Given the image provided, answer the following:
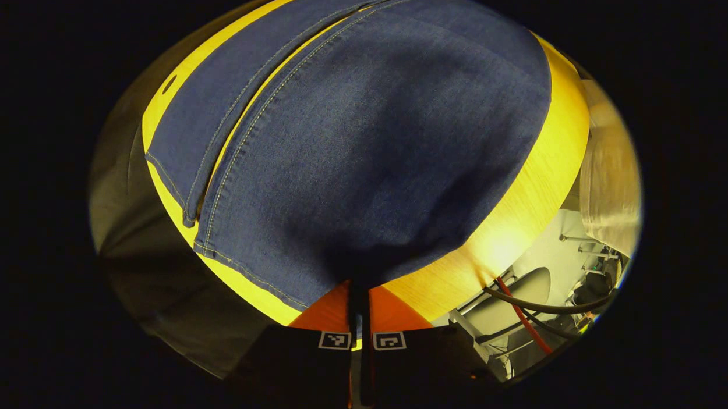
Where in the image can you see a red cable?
(523, 317)

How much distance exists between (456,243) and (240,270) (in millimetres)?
168

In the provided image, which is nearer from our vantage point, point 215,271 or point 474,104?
point 474,104

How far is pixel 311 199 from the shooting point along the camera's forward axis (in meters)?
0.110

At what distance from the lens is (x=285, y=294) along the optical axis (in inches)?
4.91

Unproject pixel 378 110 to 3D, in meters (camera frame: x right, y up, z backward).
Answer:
(0.008, 0.063, -0.097)

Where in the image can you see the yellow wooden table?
[532,198]

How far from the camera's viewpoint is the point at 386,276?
114 mm

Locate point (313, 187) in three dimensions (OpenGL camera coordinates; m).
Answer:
(-0.030, 0.012, -0.108)

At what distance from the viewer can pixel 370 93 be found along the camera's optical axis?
9.4 cm

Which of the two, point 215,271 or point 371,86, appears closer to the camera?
point 371,86

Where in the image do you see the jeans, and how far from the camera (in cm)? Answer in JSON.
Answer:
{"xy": [364, 146], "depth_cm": 10.3}

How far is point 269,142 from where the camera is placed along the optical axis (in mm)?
104

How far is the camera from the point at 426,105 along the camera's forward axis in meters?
0.093

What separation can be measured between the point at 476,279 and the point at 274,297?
0.167 metres

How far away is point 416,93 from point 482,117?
4.6cm

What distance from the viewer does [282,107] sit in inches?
3.85

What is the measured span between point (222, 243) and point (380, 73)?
185mm

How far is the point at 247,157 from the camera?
106 millimetres
